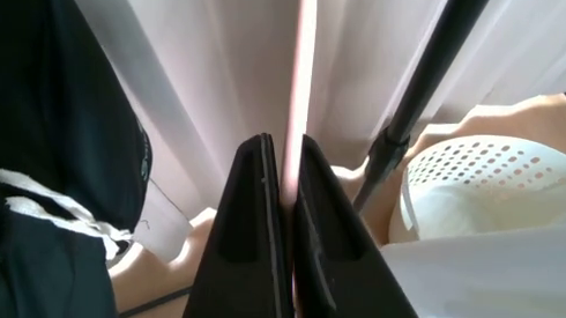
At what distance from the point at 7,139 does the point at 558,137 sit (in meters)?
1.504

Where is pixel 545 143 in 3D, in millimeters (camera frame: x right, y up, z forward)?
(834, 48, 1280)

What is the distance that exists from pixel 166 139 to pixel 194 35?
0.259 m

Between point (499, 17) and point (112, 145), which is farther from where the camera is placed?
point (499, 17)

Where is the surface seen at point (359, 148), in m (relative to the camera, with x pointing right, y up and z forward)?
(0.209, 0.030, 1.073)

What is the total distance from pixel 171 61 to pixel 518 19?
72.7 cm

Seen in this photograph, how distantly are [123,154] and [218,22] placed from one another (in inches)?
10.20

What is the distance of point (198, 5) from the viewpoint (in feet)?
1.588

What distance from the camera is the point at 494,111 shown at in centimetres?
134.2

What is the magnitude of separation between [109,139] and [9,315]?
0.639 ft

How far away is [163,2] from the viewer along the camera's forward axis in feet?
1.387

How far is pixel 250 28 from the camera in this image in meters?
0.568

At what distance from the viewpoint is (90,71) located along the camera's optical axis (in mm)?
343

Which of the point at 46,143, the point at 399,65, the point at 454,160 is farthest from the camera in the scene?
the point at 454,160

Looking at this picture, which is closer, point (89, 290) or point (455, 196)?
point (89, 290)

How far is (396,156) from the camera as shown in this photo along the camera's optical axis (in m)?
0.395

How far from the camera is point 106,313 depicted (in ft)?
1.266

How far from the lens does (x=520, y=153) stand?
37.90 inches

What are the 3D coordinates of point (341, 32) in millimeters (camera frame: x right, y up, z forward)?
(105, 232, 708)

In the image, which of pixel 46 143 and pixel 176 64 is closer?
pixel 46 143

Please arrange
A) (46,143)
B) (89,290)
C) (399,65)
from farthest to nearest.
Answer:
(399,65) > (89,290) > (46,143)

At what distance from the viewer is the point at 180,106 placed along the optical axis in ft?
1.870

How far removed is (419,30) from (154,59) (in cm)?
45.3
